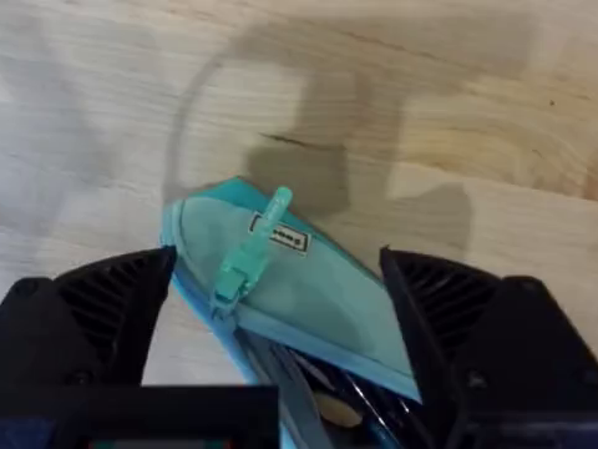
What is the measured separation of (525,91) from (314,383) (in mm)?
211

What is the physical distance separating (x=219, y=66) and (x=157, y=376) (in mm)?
211

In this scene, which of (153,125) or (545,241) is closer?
(153,125)

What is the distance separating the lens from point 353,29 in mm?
260

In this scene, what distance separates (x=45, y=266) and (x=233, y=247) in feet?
0.484

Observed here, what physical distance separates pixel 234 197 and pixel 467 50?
0.157 m

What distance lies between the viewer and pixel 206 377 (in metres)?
0.315

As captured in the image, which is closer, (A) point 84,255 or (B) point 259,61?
(B) point 259,61

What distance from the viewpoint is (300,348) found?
0.658 ft

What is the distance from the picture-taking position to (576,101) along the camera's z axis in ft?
0.898

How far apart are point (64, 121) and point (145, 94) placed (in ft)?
0.175

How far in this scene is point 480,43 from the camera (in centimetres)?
26.4

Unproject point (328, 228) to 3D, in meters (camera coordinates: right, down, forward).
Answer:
(0.018, 0.003, 0.289)

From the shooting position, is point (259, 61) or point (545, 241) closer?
point (259, 61)

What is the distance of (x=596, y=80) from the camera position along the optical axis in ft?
0.889

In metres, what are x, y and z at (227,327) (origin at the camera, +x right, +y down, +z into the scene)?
(-0.031, 0.045, 0.198)

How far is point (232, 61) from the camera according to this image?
0.861 feet

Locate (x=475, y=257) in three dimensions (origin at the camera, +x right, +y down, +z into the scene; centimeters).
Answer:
(11.1, 2.1, 29.7)

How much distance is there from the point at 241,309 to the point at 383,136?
140 millimetres

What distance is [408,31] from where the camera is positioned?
0.857 ft

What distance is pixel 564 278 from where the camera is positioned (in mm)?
302
